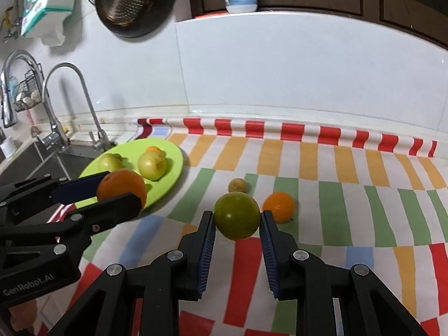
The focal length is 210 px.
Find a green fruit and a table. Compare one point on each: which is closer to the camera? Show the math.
Green fruit: at (237, 215), depth ≈ 10.9 cm
Table: at (351, 199), depth ≈ 26.6 cm
Comparison: 10.9 < 26.6
Closer to the camera: green fruit
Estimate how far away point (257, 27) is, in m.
0.304
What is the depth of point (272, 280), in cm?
7.6
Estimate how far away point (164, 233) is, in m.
0.246
